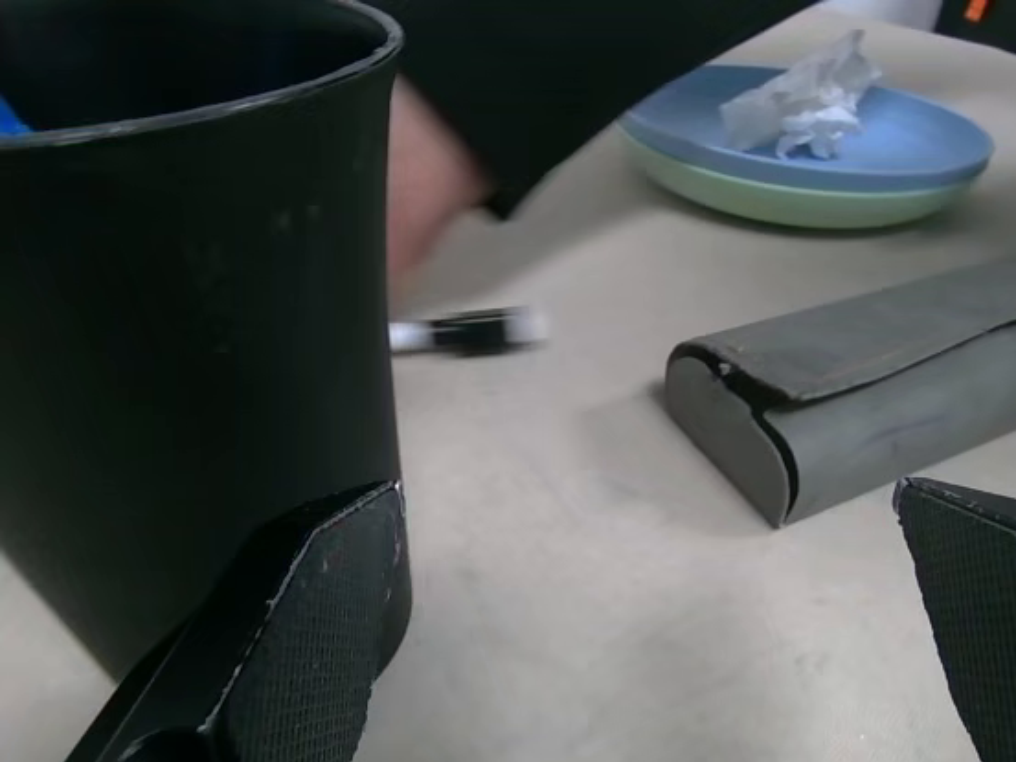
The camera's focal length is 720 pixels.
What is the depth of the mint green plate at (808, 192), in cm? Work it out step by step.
Actual size ≈ 12.8 cm
Opposite edges: (644, 172), (942, 210)
Apparent size = √((942 - 644)² + (210 - 172)²) = 300 px
Distance = focal length × actual size / apparent size = 720 × 12.8 / 300 = 30.7 cm
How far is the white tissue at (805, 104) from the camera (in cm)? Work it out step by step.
Actual size ≈ 4.6 cm
Opposite edges: (787, 72), (834, 157)
Apparent size = √((834 - 787)² + (157 - 72)²) = 97 px
Distance = focal length × actual size / apparent size = 720 × 4.6 / 97 = 34.1 cm
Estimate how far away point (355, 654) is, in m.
0.084
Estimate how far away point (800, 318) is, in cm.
19.7
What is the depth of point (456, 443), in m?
0.190
